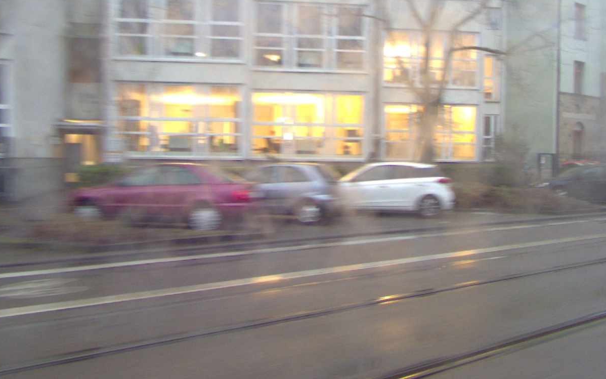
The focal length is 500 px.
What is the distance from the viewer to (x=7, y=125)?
14632 mm

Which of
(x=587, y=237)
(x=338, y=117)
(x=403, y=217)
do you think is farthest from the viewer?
(x=338, y=117)

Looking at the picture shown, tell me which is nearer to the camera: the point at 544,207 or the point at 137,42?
the point at 544,207

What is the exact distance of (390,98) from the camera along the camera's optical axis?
86.3 feet

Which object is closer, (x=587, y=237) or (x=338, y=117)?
(x=587, y=237)

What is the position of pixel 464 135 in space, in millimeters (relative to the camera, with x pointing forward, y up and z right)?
(28206, 2918, 8860)

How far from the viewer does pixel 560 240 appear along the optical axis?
31.9 ft

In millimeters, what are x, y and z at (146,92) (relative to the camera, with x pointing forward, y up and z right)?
(19006, 3676, -6182)

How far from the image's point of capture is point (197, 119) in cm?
1946

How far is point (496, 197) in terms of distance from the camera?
15.8 meters

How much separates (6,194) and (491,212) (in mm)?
14483

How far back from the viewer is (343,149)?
73.6 feet

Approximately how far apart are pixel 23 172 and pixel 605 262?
15.5 meters

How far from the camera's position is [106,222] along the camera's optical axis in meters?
8.90

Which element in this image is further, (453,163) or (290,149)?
(453,163)

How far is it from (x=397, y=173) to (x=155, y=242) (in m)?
7.64

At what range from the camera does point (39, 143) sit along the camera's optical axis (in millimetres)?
16717

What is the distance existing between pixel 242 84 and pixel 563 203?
11.8 meters

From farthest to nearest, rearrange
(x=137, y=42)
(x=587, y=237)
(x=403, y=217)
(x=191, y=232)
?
(x=137, y=42)
(x=403, y=217)
(x=587, y=237)
(x=191, y=232)

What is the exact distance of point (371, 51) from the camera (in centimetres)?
2632

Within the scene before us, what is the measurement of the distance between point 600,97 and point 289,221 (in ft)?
97.1

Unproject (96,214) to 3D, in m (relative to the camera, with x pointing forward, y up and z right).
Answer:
(9.21, -0.46, -3.93)

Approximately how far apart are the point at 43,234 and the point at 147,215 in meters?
2.40
